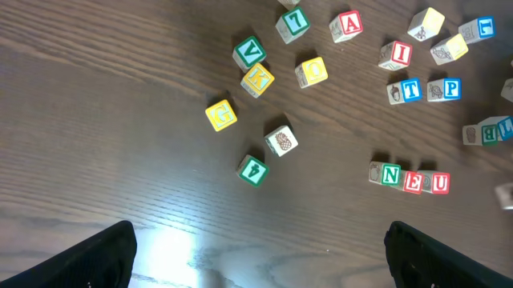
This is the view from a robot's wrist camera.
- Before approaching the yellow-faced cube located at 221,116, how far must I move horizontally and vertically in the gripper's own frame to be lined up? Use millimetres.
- 44 millimetres left / 37 millimetres down
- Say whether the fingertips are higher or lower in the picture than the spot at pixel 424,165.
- Lower
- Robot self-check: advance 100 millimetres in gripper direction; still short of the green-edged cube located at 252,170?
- Yes
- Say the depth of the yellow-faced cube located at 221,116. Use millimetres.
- Approximately 317 millimetres
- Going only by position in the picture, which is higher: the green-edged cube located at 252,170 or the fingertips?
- The green-edged cube located at 252,170
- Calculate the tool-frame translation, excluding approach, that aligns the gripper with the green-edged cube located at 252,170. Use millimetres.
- 7 millimetres left / 101 millimetres down
